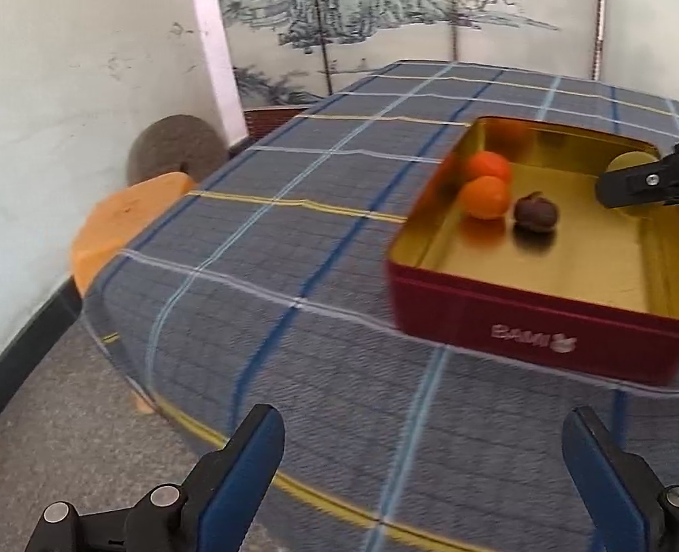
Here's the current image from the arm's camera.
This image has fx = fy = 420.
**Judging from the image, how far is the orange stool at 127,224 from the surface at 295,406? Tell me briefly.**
About 0.754 m apart.

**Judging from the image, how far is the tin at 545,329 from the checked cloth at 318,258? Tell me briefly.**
About 0.179 m apart.

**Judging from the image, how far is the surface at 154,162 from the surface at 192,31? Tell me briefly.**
About 0.609 m apart.

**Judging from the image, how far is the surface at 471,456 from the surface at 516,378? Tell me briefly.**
About 0.052 m apart.

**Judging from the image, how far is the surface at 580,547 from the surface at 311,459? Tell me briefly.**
About 0.139 m apart.

